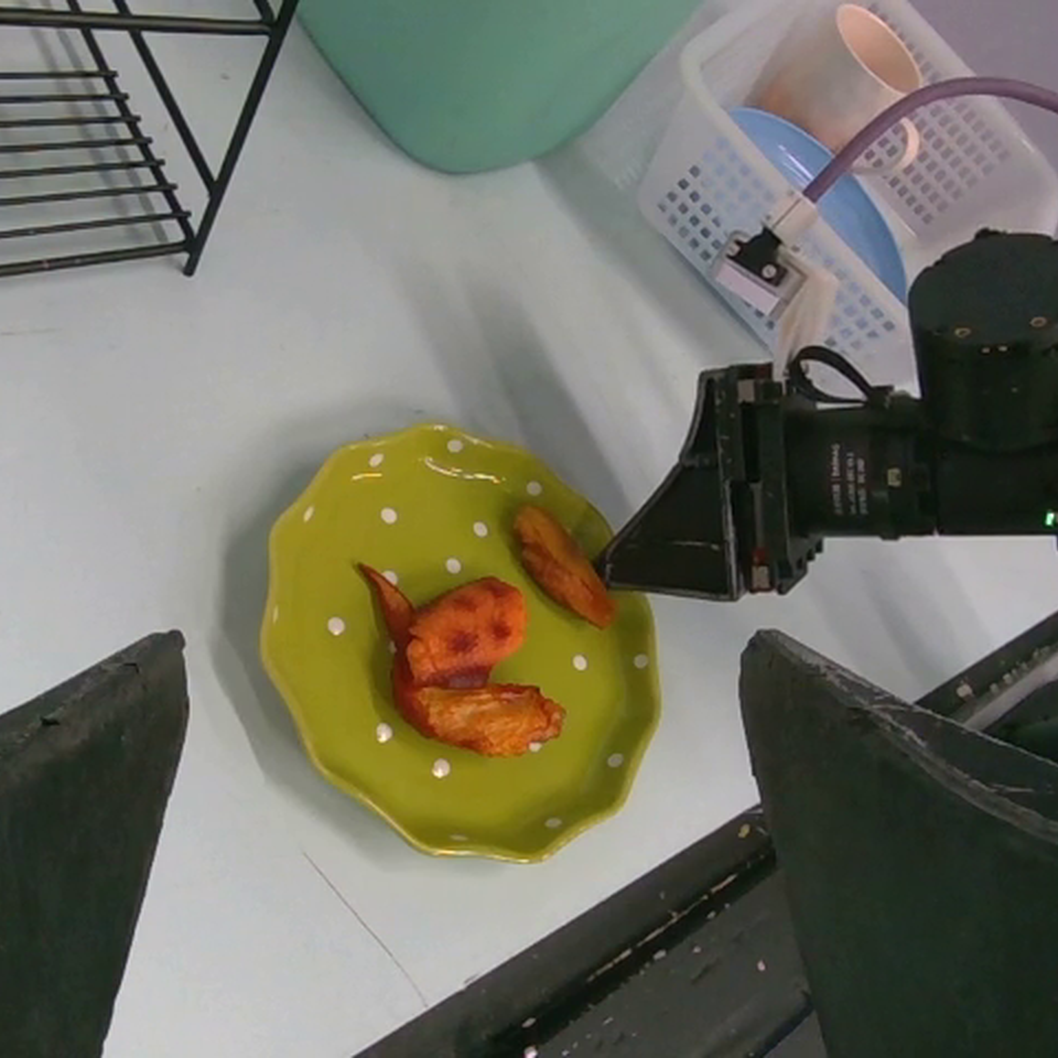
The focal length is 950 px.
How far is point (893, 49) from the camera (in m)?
0.714
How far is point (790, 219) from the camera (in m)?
0.382
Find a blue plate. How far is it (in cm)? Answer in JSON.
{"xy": [799, 144], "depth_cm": 70.4}
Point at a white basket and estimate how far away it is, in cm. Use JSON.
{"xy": [981, 181], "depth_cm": 75.9}
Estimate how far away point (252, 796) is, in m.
0.361
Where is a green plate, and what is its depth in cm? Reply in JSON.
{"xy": [408, 505], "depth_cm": 43.8}
